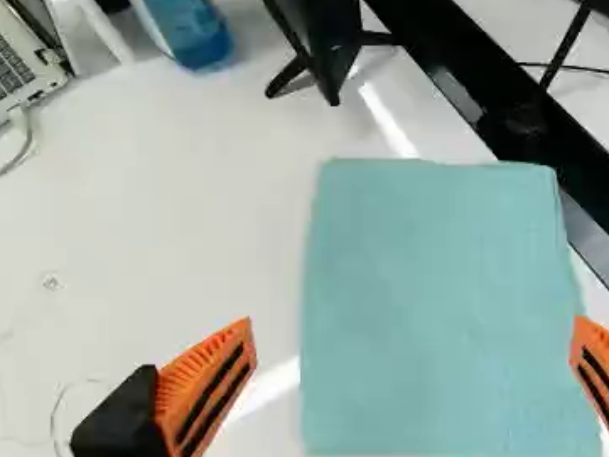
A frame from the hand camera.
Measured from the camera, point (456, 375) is 0.273 metres away.
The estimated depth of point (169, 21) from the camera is 0.423 metres.
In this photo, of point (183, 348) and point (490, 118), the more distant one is point (490, 118).
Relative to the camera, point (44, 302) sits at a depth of 0.388 metres.
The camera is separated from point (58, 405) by 0.345 metres.
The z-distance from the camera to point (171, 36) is 0.435 metres.
